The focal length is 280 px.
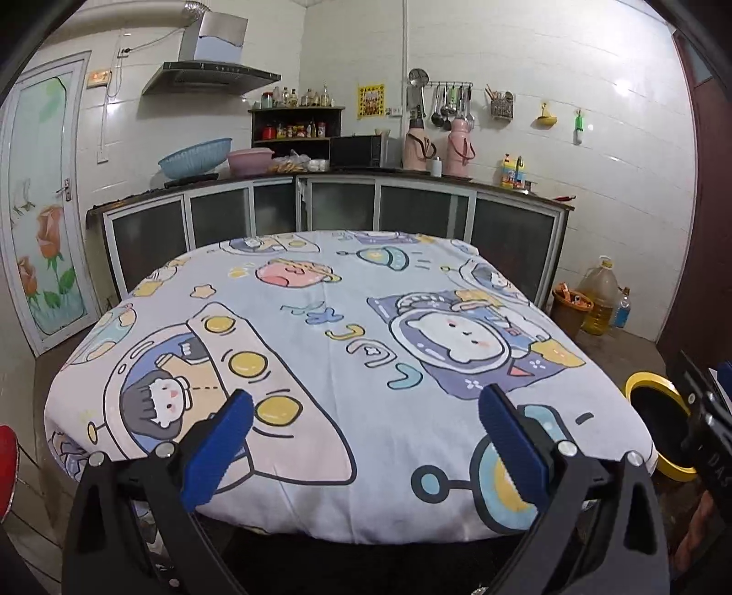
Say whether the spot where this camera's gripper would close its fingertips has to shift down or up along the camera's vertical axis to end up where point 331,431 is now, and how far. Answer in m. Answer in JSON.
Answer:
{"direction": "down", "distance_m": 0.067}

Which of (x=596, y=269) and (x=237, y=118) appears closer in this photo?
(x=596, y=269)

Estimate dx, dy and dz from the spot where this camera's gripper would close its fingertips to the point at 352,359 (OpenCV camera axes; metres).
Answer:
(-0.015, 0.021, 0.191)

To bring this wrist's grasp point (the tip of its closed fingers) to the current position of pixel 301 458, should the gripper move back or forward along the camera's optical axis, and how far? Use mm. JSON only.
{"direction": "forward", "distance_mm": 68}

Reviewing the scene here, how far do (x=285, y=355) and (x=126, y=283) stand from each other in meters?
1.409

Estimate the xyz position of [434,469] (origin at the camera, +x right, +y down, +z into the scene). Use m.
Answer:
(0.054, 0.125, 0.193)

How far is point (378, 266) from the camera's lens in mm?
605

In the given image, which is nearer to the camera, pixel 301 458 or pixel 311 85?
pixel 301 458

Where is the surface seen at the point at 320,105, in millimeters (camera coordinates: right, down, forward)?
(-407, -1825, 1976)

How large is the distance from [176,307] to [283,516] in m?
0.377

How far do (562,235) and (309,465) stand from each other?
1452 millimetres

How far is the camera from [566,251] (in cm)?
154.7

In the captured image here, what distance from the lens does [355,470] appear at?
19.3cm

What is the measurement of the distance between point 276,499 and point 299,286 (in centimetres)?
37.8

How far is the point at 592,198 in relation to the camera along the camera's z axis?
1301 millimetres

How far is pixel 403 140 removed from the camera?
1806mm

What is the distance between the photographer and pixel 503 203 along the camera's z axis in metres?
1.240

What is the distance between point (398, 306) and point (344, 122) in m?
2.278

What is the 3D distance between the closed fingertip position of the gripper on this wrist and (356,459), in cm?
10.9

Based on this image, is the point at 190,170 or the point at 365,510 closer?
the point at 365,510

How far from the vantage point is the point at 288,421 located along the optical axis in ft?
0.757

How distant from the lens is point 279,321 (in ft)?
1.272

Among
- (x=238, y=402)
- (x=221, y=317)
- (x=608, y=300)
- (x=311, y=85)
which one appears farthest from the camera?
(x=311, y=85)

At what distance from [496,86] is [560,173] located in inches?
29.39

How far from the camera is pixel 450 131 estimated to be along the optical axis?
1.529 m

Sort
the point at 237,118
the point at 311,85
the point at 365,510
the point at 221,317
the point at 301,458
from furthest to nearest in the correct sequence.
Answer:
1. the point at 311,85
2. the point at 237,118
3. the point at 221,317
4. the point at 301,458
5. the point at 365,510

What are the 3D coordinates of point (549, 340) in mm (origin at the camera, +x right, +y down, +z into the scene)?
(287, 45, 372)
